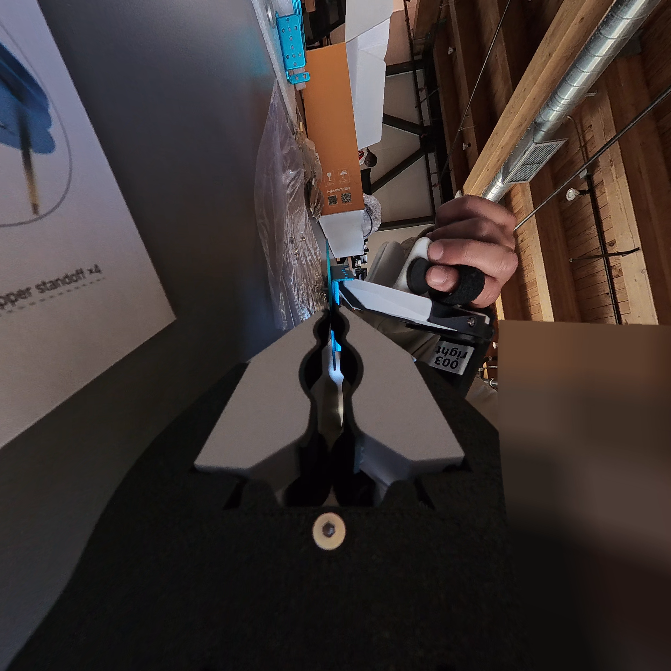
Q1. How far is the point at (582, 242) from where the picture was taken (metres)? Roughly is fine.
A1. approx. 3.3 meters

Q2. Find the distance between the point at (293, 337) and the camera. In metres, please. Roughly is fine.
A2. approx. 0.1 meters

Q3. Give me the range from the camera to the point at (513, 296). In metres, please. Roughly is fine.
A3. approx. 4.6 meters

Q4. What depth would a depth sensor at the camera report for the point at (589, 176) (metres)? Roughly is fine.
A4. approx. 3.0 meters

